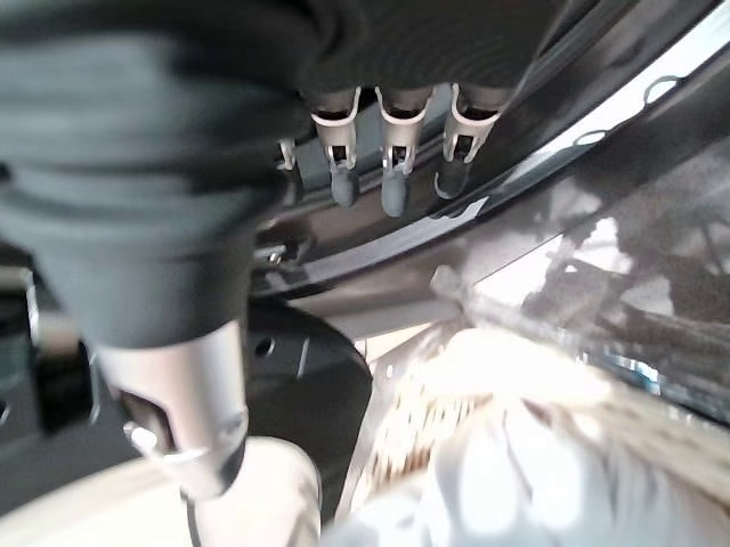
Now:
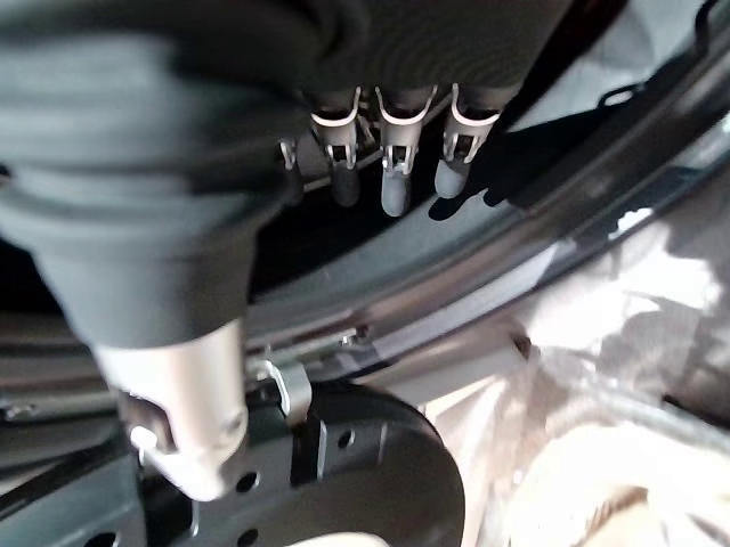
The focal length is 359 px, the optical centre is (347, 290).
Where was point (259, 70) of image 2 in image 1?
on the gripper
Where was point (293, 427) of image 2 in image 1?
hidden
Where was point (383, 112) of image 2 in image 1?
on the gripper
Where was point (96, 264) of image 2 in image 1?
on the gripper
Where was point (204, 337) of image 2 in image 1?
on the gripper
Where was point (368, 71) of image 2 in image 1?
on the gripper
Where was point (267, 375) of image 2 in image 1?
hidden
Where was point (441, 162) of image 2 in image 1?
on the gripper
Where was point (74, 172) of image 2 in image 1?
on the gripper
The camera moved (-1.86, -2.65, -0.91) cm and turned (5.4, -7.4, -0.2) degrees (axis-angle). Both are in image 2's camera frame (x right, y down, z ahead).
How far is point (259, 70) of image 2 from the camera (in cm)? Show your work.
In image 1: it moves with the camera, so can't triangulate
Depth by eye ~ 4.9 cm
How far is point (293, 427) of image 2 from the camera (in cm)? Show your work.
In image 1: hidden, so can't triangulate
Depth by eye ~ 13.0 cm
